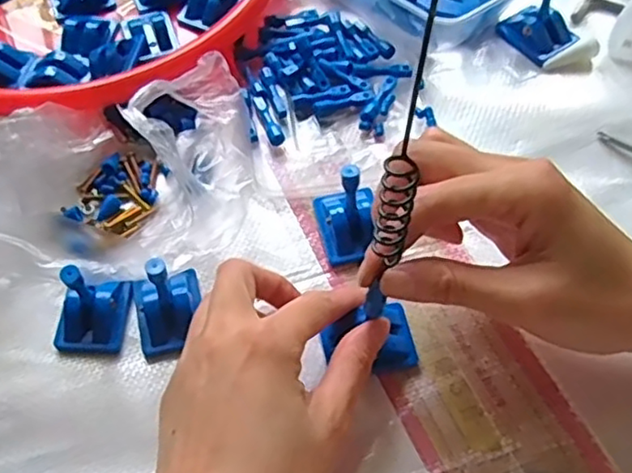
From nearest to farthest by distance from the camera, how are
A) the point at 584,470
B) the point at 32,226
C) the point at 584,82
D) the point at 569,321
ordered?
the point at 569,321 → the point at 584,470 → the point at 32,226 → the point at 584,82

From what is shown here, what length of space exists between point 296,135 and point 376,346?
160 mm

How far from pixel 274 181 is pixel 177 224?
6.3cm

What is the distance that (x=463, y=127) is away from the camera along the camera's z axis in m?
0.408

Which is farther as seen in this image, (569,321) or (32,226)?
(32,226)

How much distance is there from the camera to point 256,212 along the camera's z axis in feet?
1.223

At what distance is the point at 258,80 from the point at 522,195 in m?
0.210

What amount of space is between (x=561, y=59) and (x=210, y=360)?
1.012 feet

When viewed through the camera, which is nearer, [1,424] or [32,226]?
[1,424]

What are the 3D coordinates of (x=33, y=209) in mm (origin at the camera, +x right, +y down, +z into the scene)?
(-157, -15, 349)

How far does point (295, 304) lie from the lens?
0.279 metres

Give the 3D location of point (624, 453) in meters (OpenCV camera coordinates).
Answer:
(0.134, 0.096, 0.294)

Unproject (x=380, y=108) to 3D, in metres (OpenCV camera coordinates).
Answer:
(0.039, -0.078, 0.403)

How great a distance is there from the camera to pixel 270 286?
32.0cm

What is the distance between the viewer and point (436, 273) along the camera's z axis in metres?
0.271

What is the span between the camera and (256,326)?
0.863 feet

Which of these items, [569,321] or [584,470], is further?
[584,470]

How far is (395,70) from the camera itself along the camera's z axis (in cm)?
42.2

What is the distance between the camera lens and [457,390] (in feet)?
1.022

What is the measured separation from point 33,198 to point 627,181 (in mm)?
335

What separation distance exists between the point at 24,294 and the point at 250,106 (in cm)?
17.5

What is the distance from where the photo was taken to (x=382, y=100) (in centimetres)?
40.4

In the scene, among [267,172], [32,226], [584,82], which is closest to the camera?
[32,226]
